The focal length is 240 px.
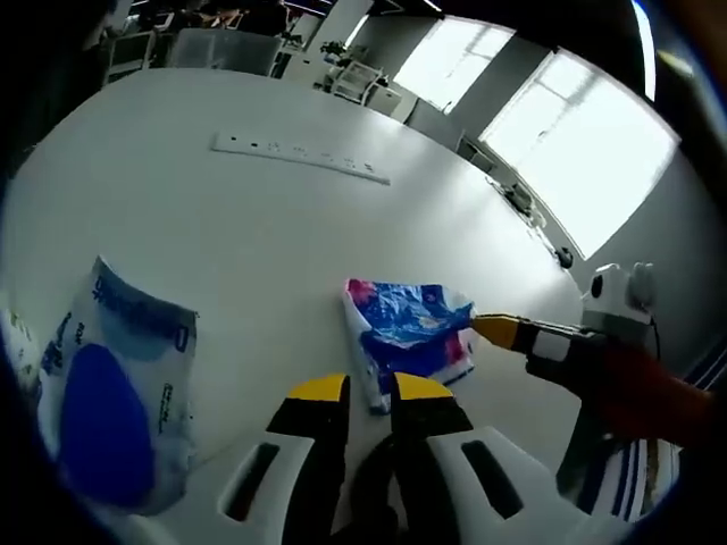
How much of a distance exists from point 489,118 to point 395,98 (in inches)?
51.83

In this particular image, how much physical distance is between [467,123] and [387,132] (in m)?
2.493

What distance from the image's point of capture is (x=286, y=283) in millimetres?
180

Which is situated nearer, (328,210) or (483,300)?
(328,210)

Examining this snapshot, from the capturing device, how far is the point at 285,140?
319 millimetres

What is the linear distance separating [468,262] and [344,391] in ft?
1.061

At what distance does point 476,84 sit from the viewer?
2193 mm

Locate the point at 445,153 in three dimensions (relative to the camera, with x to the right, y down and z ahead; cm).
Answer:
(33.3, -51.6, 93.7)

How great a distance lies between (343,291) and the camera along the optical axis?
0.205m

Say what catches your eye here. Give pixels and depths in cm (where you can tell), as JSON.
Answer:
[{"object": "white strip", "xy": [301, 157], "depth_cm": 30.8}, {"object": "white table", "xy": [260, 226], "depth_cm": 20.0}, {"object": "blue-pink packet", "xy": [409, 330], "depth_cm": 18.8}, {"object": "blue-white pack", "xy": [115, 397]}]

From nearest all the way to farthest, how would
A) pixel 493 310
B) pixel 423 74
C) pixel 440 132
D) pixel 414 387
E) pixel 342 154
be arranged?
pixel 414 387 → pixel 493 310 → pixel 342 154 → pixel 440 132 → pixel 423 74

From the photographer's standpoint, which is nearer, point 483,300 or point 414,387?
point 414,387

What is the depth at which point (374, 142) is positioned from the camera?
511 millimetres

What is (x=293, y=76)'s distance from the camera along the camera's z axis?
2014 mm

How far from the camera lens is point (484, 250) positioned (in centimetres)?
43.9

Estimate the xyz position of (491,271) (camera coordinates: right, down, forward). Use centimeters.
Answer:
(21.7, 0.3, 39.4)

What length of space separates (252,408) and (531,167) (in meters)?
2.717

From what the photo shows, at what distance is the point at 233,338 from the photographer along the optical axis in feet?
0.438
